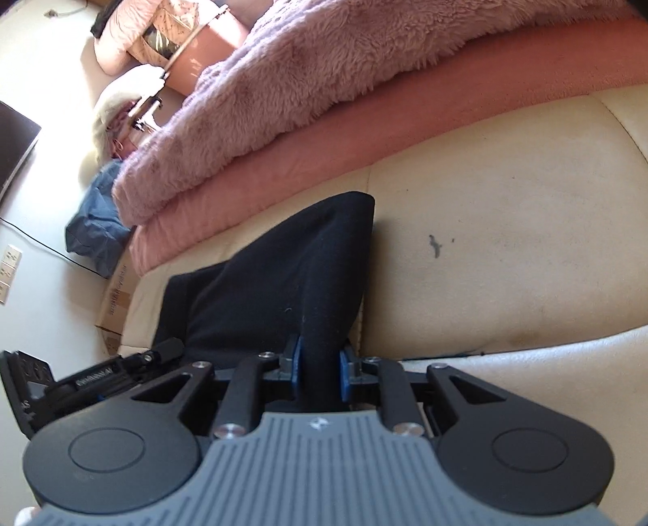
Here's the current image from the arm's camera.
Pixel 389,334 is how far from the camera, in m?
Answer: Roughly 0.174 meters.
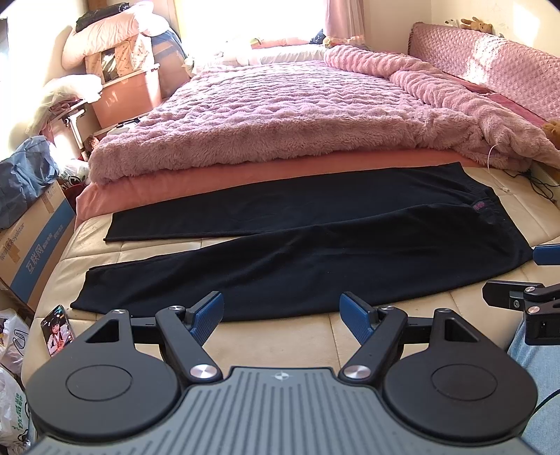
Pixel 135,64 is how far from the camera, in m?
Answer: Roughly 1.371 meters.
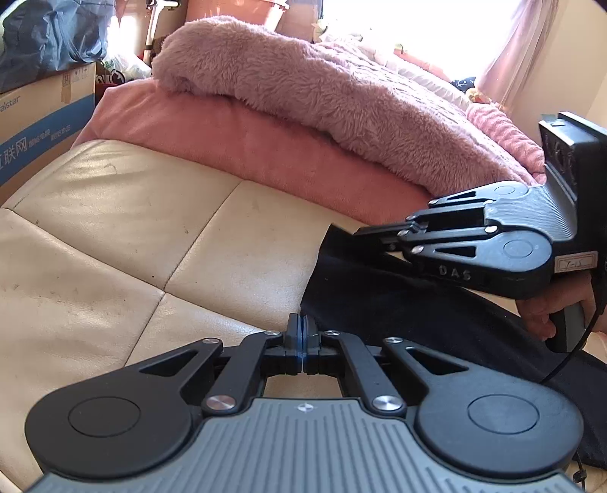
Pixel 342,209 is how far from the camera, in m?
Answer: Roughly 0.310 meters.
